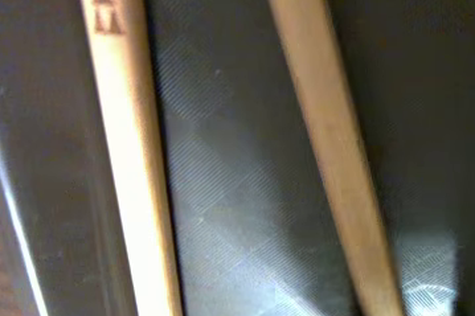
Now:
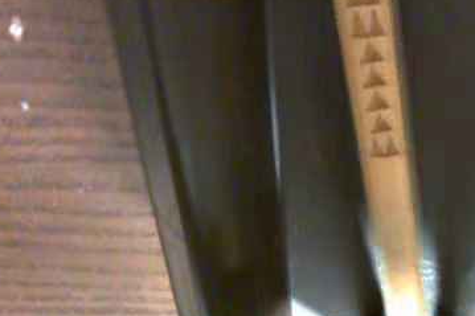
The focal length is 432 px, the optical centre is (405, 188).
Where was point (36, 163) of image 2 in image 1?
out of view
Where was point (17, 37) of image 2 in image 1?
out of view
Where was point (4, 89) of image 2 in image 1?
out of view
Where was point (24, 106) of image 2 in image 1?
out of view
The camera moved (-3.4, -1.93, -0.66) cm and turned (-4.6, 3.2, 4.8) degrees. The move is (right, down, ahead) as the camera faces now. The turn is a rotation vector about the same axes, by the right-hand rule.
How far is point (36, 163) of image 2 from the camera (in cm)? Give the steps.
Same point in image 1: out of view, so can't triangulate
Estimated depth: about 7.3 cm
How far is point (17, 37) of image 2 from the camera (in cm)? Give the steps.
Same point in image 1: out of view, so can't triangulate
Estimated depth: about 6.3 cm
